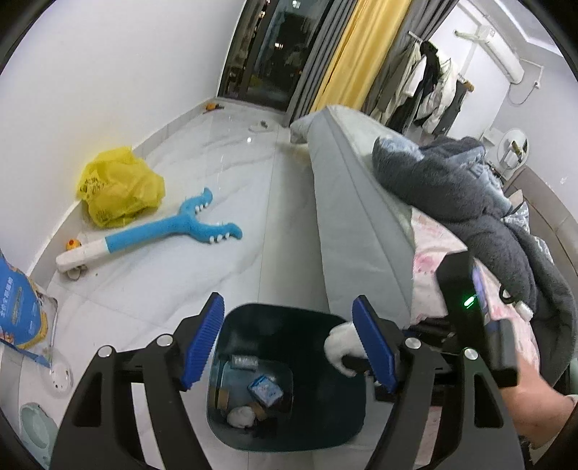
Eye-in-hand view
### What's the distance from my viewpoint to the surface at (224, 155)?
115.4 cm

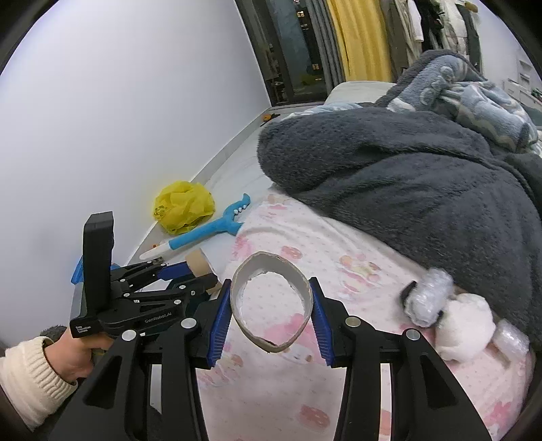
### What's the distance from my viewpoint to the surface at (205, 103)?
125.2 cm

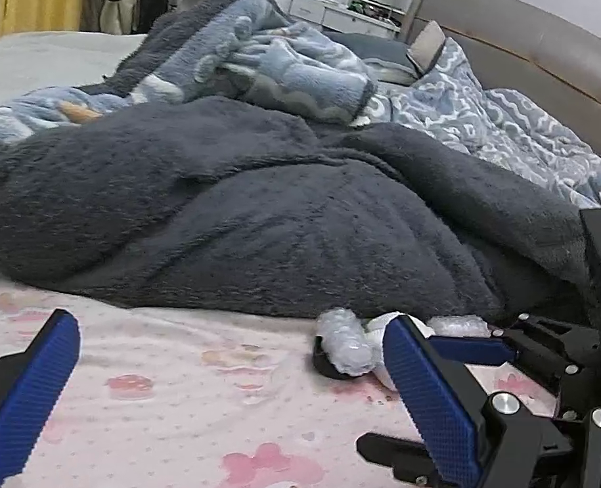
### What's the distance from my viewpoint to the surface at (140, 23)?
153.3 cm

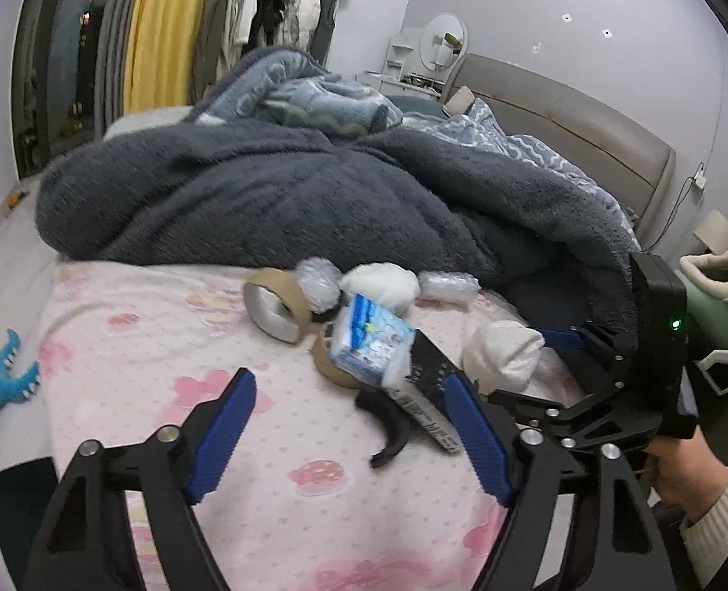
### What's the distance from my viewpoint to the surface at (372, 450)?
16.9 cm

